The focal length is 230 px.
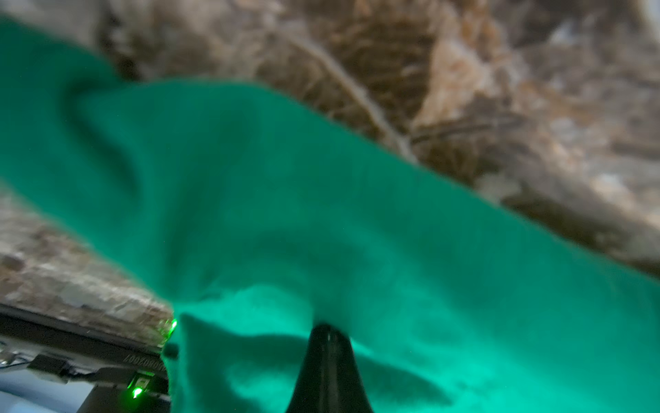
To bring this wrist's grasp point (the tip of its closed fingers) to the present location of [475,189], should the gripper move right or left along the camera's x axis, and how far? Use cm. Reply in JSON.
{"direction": "right", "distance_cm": 3.6}

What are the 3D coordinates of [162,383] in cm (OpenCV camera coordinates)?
(-12.0, 12.1, 16.8)

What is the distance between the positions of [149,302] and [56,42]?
11.1 cm

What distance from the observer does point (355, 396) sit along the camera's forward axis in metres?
0.06

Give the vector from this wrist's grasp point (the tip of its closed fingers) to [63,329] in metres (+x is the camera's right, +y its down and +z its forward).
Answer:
(-0.173, 0.025, 0.055)

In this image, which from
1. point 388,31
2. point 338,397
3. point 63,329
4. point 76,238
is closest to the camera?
point 388,31

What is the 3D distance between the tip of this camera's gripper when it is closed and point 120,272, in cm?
9.4

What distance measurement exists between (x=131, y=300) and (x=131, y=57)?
0.12m

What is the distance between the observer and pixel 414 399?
0.10 meters

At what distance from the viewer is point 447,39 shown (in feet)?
0.13

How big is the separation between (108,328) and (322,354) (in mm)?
163

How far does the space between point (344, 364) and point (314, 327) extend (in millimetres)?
22

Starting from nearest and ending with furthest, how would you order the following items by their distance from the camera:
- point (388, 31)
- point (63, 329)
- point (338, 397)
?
point (388, 31) → point (338, 397) → point (63, 329)

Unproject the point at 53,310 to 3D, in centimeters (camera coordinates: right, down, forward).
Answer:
(-16.8, 6.0, 14.1)

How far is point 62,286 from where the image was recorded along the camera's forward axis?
0.12m

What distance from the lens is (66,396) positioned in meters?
0.14

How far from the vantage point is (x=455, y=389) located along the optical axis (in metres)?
0.10

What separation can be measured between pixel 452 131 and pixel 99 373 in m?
0.24

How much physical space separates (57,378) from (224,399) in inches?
5.23

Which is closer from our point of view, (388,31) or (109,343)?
(388,31)

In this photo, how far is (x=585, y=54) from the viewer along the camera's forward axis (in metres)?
0.04

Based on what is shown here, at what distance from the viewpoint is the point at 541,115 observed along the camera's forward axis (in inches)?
1.73

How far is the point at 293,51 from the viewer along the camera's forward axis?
0.139ft

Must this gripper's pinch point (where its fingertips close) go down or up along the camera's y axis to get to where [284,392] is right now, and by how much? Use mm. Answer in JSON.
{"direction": "down", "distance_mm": 27}

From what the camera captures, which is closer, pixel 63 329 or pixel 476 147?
pixel 476 147

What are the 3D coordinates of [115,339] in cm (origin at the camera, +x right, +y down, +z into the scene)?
(-14.3, 8.5, 15.6)

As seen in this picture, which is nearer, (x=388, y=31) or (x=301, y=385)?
(x=388, y=31)
